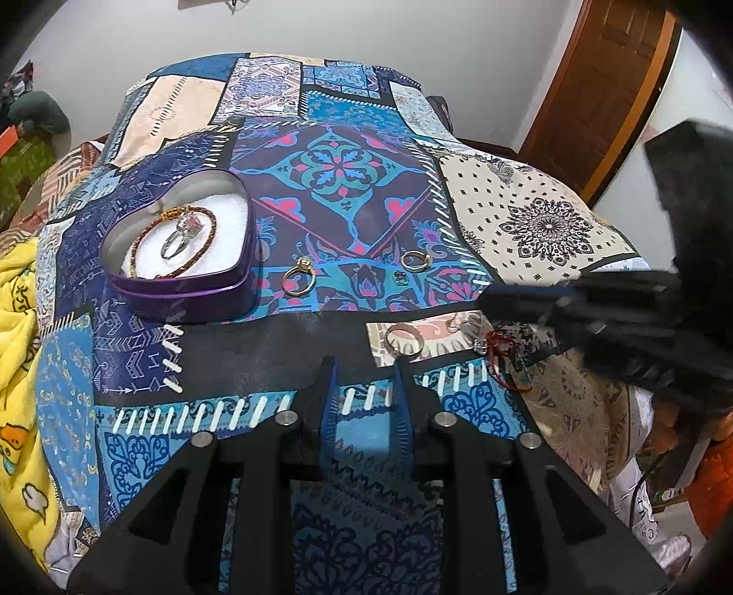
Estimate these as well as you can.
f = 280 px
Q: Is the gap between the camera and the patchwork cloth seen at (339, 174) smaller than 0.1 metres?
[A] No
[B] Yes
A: [A] No
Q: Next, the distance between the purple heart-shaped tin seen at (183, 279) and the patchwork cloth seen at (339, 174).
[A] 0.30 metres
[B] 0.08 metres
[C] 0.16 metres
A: [C] 0.16 metres
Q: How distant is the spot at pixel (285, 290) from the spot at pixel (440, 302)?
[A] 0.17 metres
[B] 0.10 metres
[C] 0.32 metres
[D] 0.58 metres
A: [B] 0.10 metres
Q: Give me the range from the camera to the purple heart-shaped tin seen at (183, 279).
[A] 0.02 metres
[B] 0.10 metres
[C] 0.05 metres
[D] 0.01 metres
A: [B] 0.10 metres
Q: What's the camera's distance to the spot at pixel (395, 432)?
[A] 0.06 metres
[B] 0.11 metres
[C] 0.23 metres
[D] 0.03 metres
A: [B] 0.11 metres
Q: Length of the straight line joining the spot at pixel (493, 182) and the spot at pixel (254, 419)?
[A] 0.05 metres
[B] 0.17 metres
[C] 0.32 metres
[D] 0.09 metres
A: [C] 0.32 metres
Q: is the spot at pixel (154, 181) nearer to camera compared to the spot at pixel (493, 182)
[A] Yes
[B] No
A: [A] Yes
